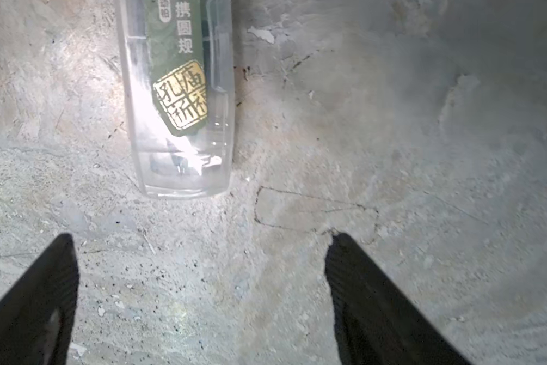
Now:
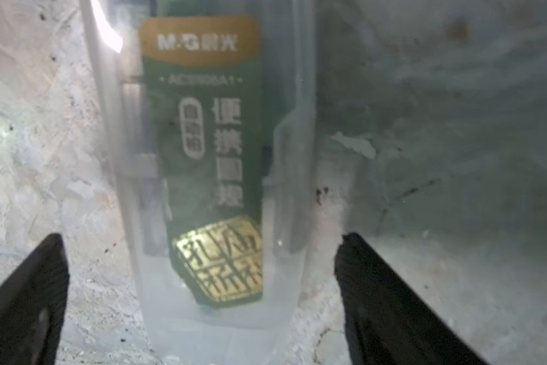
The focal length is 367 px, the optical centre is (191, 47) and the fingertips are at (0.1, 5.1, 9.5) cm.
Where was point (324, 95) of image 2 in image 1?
[240, 0]
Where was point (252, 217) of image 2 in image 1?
[198, 60]
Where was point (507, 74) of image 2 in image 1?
out of view
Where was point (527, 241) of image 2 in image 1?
[368, 93]
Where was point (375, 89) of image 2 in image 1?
out of view
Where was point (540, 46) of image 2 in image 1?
out of view
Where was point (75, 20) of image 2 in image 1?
out of view
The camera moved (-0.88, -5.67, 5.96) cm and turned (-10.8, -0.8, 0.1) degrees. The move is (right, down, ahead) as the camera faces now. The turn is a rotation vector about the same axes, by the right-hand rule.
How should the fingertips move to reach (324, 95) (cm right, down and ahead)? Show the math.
In image 1: (240, 0)
Lens distortion: small
Without the rotation = (240, 0) rotated by (10.8, 0.8, -0.1) degrees = (247, -73)
Parallax in y = -73 − 95 = -168 px
Pixels from centre = -73 − 47 = -120 px
Depth = (focal length × move down − pixels from centre × move ahead) ÷ parallax = (367 × (-5.67) − (-120) × 5.96) ÷ (-168) = (-2080.89 − (-715.2)) ÷ (-168) = -1365.69 ÷ (-168) = 8.1 cm
Right of the camera = (x − centre x) × depth ÷ focal length = (324 − 191) × 8.1 ÷ 367 = 2.9 cm
Down from the camera = (y − centre y) × depth ÷ focal length = (95 − 47) × 8.1 ÷ 367 = 1.1 cm
Offset = (right, down, depth) − fingertips = (2.9, 1.1, 8.1) − (0.1, 5.1, 9.5) = (2.8, -4.0, -1.4) cm
Would the fingertips close on that exact spot? no
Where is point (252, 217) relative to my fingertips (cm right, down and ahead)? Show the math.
In image 1: (198, 60)
Lens distortion: small
Without the rotation = (198, 60) rotated by (10.8, 0.8, -0.1) degrees = (203, -10)
Parallax in y = -10 − 217 = -227 px
Pixels from centre = -10 − 47 = -57 px
Depth = (focal length × move down − pixels from centre × move ahead) ÷ parallax = (367 × (-5.67) − (-57) × 5.96) ÷ (-227) = (-2080.89 − (-339.72)) ÷ (-227) = -1741.17 ÷ (-227) = 7.7 cm
Right of the camera ≈ 1.3 cm
Down from the camera ≈ 3.3 cm
Offset = (right, down, depth) − fingertips = (1.3, 3.3, 7.7) − (0.1, 5.1, 9.5) = (1.2, -1.8, -1.8) cm
Would the fingertips close on that exact spot? no
